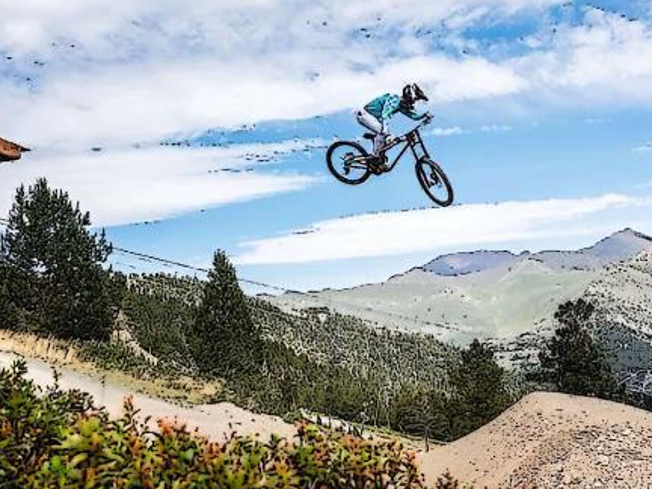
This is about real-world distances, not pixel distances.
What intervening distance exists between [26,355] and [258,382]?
11116 millimetres

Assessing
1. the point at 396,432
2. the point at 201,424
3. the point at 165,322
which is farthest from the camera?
the point at 165,322

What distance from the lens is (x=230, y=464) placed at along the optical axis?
372 centimetres

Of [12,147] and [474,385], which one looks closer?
[12,147]

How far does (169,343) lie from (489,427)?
3341 centimetres

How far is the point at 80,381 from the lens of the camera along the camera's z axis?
69.4 feet

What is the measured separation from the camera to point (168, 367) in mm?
30711

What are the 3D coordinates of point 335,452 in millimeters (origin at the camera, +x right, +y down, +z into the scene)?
(51, 1169, 4186)

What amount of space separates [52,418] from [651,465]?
33.3ft

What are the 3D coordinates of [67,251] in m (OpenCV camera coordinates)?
(-12.20, 0.33, 34.30)

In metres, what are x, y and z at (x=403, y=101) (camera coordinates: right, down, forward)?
(1.01, -1.88, 10.03)

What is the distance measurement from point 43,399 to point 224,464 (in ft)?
5.65

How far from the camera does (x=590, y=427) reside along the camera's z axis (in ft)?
42.0

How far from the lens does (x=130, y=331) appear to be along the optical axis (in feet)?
159

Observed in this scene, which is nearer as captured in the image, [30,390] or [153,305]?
[30,390]

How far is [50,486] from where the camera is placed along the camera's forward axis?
343cm

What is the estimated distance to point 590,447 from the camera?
12166 mm

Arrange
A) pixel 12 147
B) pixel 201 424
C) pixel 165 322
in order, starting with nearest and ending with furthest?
pixel 12 147 → pixel 201 424 → pixel 165 322

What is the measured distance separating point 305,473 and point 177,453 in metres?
0.72

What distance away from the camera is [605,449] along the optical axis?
12.1m

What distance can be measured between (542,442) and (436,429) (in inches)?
800

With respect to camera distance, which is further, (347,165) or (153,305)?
(153,305)

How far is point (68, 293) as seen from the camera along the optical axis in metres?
33.5
